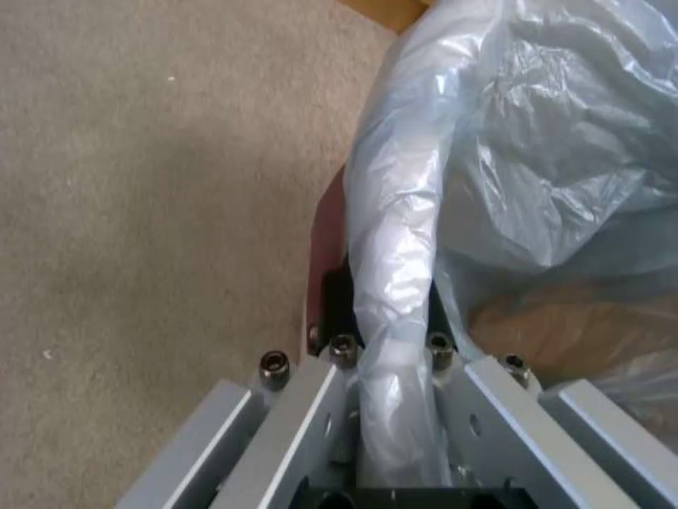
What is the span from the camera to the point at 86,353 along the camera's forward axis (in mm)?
264

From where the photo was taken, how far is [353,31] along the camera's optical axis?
42.3 centimetres

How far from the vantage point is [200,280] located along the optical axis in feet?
1.013

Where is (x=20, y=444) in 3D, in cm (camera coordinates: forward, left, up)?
(23.9, 22.3, -10.0)

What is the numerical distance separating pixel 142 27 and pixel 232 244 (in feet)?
0.570

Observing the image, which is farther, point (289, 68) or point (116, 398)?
point (289, 68)

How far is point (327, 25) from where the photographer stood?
0.408 m

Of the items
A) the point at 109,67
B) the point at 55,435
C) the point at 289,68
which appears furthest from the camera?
the point at 289,68

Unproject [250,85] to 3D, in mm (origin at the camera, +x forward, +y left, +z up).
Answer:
(353, 91, 130)

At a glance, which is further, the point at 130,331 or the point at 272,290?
the point at 272,290

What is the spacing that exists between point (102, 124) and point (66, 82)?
0.122ft

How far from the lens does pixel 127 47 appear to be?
0.311 m

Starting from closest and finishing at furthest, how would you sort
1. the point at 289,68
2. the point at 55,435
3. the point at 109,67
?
the point at 55,435
the point at 109,67
the point at 289,68

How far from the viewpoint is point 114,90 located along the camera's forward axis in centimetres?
30.1

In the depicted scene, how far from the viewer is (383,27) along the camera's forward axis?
439mm

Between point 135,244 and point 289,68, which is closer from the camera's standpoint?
point 135,244

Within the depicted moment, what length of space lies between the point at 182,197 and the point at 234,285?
0.076 metres

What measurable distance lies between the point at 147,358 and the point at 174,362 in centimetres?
2.0

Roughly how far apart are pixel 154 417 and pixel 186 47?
0.256m

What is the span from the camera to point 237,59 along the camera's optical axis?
13.86 inches

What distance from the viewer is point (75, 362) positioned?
0.853 feet

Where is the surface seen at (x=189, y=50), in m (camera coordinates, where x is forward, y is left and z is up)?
(0.333, 0.145, 0.149)

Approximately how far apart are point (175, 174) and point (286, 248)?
0.373 ft
